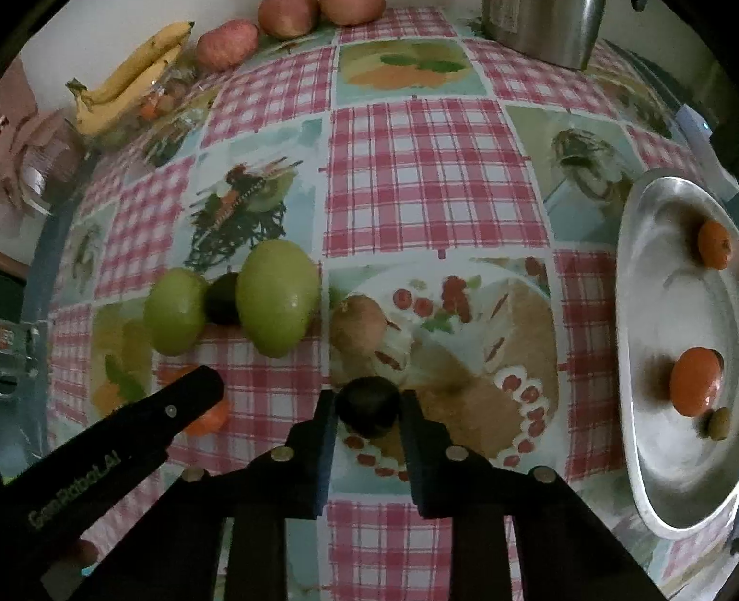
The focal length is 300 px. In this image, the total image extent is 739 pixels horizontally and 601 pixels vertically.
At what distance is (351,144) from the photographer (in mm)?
175

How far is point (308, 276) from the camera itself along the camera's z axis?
129mm

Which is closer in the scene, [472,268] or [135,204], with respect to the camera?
[472,268]

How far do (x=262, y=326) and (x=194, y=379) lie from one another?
4.0 cm

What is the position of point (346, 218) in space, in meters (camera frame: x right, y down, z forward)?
(-0.013, -0.046, 0.160)

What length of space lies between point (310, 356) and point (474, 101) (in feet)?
0.678

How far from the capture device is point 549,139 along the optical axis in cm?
15.3

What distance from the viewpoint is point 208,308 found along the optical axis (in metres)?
0.142

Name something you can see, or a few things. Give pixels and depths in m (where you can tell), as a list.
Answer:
- brown fruit (359, 324): 0.122 m
- steel plate (654, 449)
- small dark round fruit (369, 412): 0.114 m
- orange (207, 417)
- small olive-coloured fruit (718, 422)
- steel kettle (543, 22)

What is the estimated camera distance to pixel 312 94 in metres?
0.197

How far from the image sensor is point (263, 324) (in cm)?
12.2

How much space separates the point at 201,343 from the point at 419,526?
0.161 metres

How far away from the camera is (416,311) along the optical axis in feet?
0.463

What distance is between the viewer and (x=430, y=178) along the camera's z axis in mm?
158

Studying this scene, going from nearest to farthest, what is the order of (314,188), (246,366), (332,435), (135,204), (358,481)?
(332,435), (358,481), (246,366), (314,188), (135,204)

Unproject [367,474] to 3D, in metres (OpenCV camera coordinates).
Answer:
(-0.001, 0.083, 0.124)

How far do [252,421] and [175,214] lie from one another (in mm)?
172

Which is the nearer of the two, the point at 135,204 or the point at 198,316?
the point at 198,316
